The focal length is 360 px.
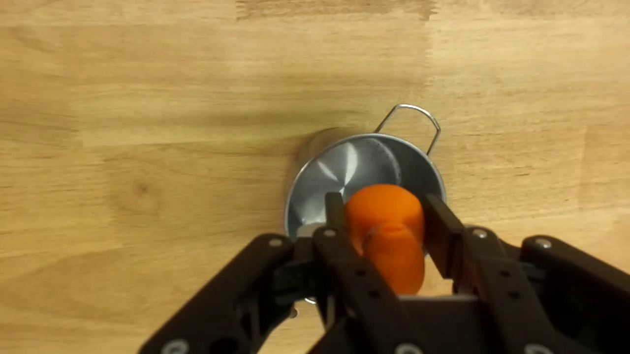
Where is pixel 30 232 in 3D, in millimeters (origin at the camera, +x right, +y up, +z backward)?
(-201, -38, -254)

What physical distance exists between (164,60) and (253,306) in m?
0.196

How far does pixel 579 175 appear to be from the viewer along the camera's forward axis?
289 millimetres

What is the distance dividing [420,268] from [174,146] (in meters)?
0.186

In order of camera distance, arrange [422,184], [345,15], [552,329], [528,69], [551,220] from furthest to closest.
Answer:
[551,220] > [528,69] > [345,15] > [422,184] > [552,329]

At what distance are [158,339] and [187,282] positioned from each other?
0.211 metres

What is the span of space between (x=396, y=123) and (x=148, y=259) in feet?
0.686

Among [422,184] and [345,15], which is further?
[345,15]

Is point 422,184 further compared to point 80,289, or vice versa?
point 80,289

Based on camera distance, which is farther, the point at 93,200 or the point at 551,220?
the point at 551,220

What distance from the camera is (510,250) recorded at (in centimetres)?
12.4

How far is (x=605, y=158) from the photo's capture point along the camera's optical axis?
28.8 centimetres

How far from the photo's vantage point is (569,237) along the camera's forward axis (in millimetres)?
303

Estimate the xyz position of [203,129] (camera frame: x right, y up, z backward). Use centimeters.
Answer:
(-7.8, 3.4, -24.9)

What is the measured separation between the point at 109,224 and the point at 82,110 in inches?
3.18

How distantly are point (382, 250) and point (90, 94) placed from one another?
215mm

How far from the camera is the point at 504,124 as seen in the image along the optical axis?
0.272 meters

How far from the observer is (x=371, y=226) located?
0.495ft

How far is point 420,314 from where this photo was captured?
0.295 feet

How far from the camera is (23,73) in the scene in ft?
0.750

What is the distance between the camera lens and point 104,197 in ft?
0.831

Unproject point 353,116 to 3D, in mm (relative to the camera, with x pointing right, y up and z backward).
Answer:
(26, 44, -258)

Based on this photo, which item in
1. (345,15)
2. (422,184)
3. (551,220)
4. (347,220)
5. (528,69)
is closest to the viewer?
(347,220)
